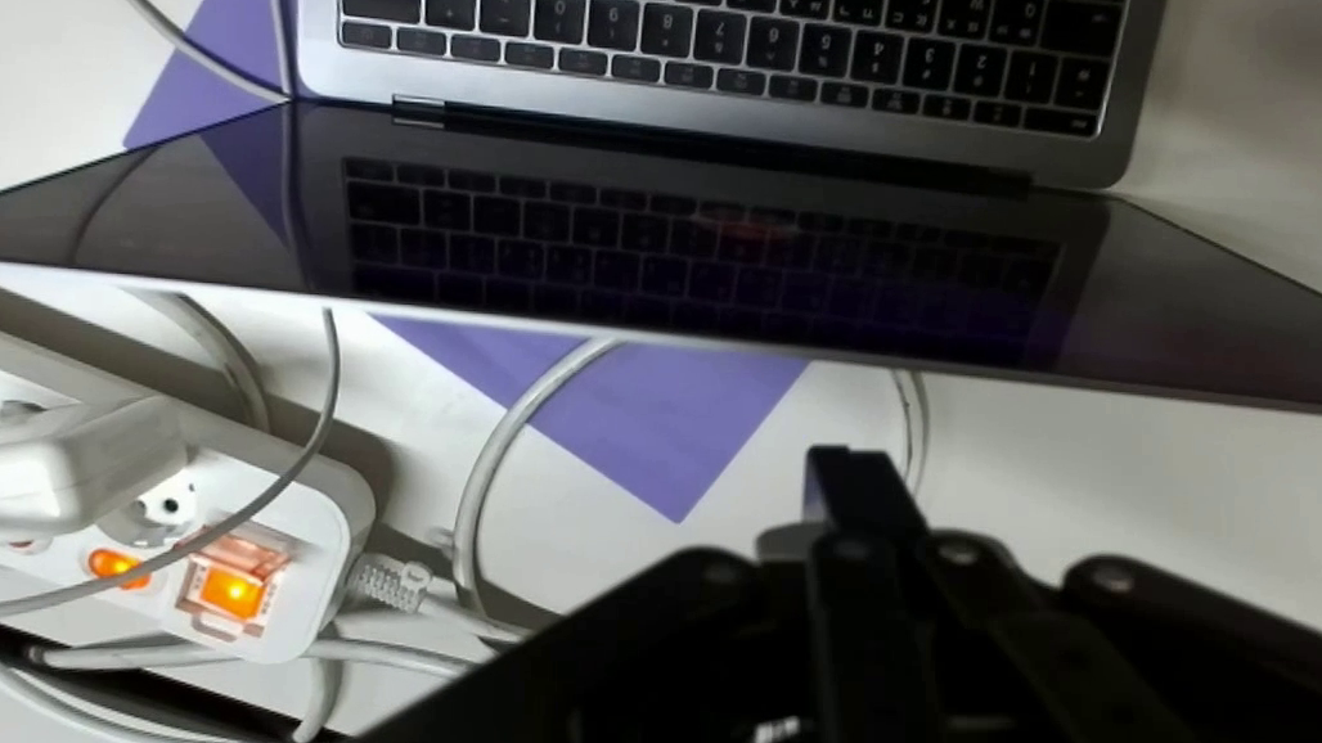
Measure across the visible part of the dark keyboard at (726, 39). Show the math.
Physical size ≈ 27.6 cm
Opposite edges: (341, 39), (1118, 39)
Size in the image = 1118 - 341 = 777 px
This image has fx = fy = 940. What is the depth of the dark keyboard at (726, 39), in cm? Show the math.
Distance from the camera = focal length * physical size / size in the image = 940 * 27.6 / 777 = 33.4 cm
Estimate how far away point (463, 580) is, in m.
0.394
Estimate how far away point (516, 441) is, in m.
0.387
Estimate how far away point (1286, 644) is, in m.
0.108
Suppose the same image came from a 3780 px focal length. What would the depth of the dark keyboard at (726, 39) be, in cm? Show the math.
Distance from the camera = focal length * physical size / size in the image = 3780 * 27.6 / 777 = 134.3 cm
